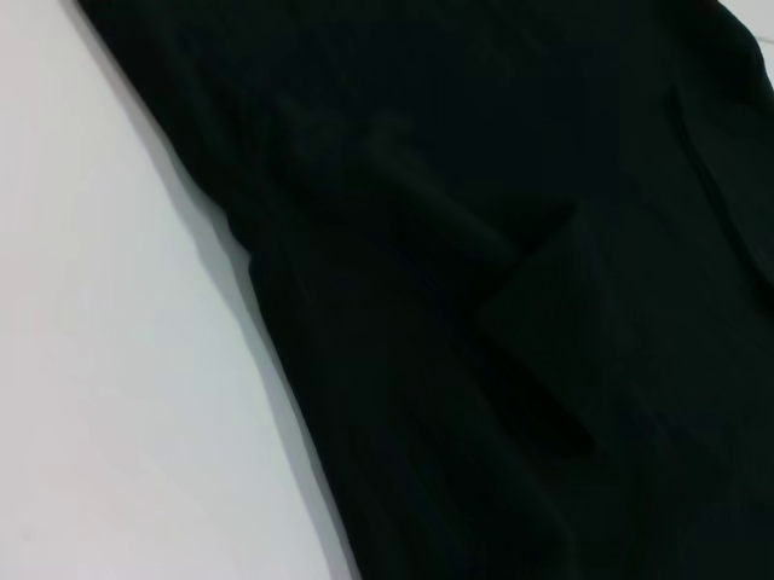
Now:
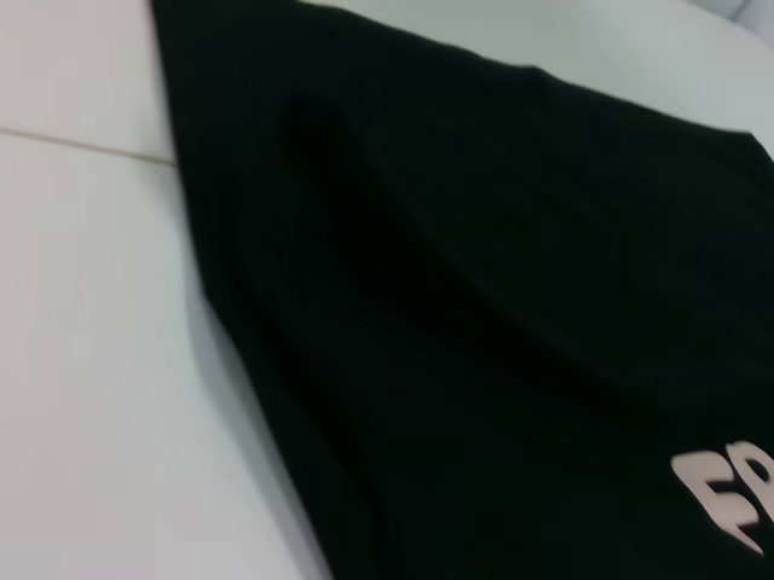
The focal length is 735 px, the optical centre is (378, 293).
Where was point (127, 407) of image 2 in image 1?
[90, 107]
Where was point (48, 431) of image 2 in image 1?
[31, 124]
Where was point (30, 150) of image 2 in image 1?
out of view
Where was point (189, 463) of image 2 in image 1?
[151, 148]
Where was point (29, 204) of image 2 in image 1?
out of view
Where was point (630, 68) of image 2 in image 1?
out of view
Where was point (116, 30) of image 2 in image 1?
out of view
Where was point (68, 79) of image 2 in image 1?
out of view
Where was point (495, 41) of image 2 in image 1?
out of view
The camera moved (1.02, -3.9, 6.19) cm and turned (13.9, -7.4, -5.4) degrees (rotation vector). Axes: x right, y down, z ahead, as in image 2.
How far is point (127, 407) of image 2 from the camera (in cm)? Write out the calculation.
In image 1: (90, 107)
Lens distortion: small
With the camera's turn undone = (90, 107) rotated by (-13.9, 7.4, 5.4) degrees = (212, 273)
Disparity in y = 273 − 407 = -134 px
Pixels from centre = 273 − 293 = -20 px
Depth = (focal length × move down − pixels from centre × move ahead) / disparity = (735 × (-3.9) − (-20) × 6.19) / (-134) = (-2866.5 − (-123.8)) / (-134) = -2742.7 / (-134) = 20.5 cm
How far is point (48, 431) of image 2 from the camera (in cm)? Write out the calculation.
In image 1: (31, 124)
Lens distortion: small
With the camera's turn undone = (31, 124) rotated by (-13.9, 7.4, 5.4) degrees = (157, 284)
Disparity in y = 284 − 431 = -147 px
Pixels from centre = 284 − 293 = -9 px
Depth = (focal length × move down − pixels from centre × move ahead) / disparity = (735 × (-3.9) − (-9) × 6.19) / (-147) = (-2866.5 − (-55.71)) / (-147) = -2810.79 / (-147) = 19.1 cm
